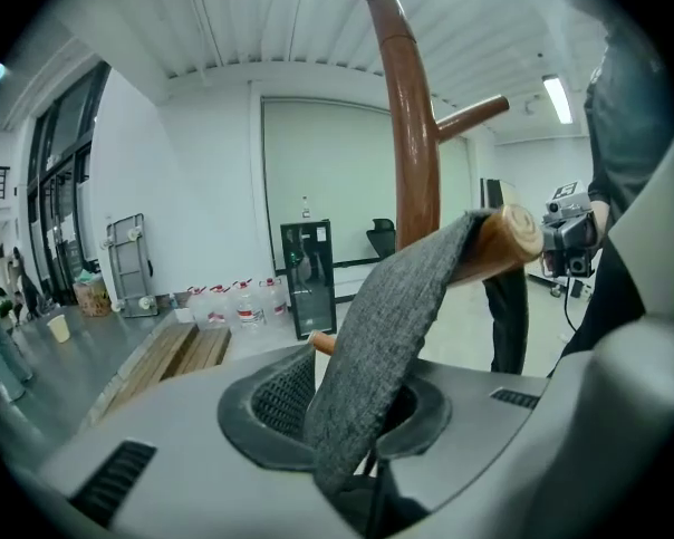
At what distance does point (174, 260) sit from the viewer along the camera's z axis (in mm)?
1364

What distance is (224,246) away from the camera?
1530 mm

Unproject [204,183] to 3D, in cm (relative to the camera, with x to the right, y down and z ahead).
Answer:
(-133.5, -86.6, 131.3)

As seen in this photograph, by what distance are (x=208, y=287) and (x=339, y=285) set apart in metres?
1.548

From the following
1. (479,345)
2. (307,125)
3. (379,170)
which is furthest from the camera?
(379,170)

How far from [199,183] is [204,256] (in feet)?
2.488

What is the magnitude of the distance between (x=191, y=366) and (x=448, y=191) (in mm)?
3906

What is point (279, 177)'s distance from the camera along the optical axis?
169.1cm

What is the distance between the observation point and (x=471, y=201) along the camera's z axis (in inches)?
101.61

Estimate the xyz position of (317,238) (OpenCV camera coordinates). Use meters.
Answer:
(-0.152, -0.244, 1.291)

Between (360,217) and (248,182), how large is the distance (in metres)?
1.379

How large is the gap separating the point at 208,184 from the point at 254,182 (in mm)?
495

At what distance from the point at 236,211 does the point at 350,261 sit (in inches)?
58.08

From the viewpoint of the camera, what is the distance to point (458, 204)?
97.79 inches

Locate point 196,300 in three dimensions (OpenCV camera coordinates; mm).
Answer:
(-1439, 334, 1419)

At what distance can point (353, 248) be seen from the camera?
2.156 meters

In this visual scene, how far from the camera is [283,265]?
76.10 inches

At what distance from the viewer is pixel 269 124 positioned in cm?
147.2

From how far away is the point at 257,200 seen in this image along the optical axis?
5.047 feet

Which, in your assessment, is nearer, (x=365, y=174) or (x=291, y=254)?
(x=291, y=254)

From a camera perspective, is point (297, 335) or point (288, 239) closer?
point (288, 239)

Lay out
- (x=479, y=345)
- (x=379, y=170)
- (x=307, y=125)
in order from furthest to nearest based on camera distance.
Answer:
1. (x=379, y=170)
2. (x=307, y=125)
3. (x=479, y=345)

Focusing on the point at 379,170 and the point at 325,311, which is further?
the point at 379,170
